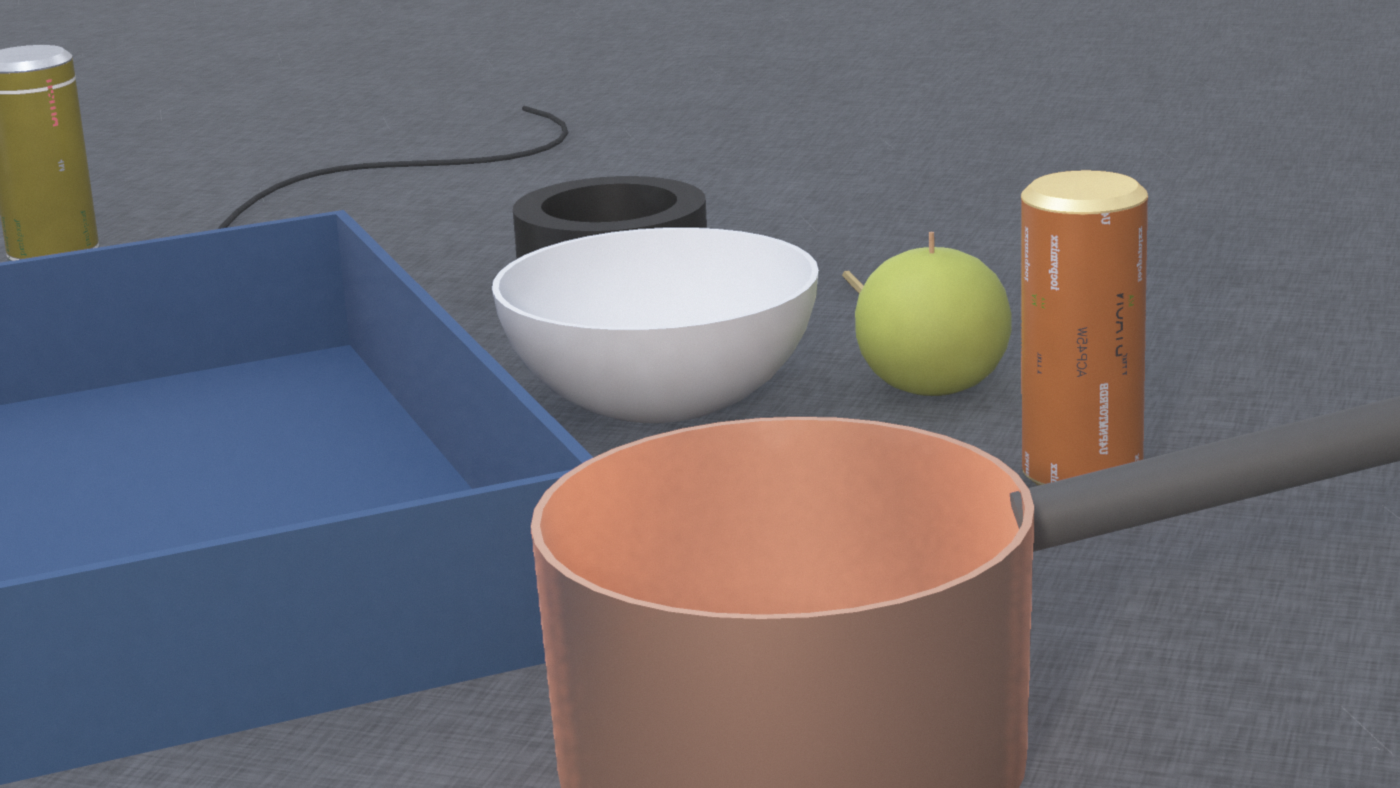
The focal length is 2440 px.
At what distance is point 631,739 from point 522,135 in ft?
3.16

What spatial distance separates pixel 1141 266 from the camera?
40.64 inches

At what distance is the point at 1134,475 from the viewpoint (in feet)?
2.71

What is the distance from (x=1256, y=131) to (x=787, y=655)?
0.96 metres

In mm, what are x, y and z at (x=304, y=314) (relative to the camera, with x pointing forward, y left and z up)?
(1273, 207, 42)

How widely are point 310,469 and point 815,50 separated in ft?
2.86

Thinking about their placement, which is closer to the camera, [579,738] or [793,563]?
[579,738]

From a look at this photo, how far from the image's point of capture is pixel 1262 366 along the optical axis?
1199mm

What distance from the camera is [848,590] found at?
921 millimetres

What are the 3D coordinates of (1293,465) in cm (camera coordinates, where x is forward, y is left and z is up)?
(82.2, -20.0, -2.4)

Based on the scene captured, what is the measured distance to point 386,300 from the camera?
1.19 metres

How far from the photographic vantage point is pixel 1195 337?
4.079 feet

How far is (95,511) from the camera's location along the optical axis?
42.97 inches

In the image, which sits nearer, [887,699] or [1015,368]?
[887,699]

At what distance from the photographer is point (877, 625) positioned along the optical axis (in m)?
0.75

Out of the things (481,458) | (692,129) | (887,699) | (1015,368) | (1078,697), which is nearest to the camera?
(887,699)

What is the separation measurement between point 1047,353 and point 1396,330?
286 mm
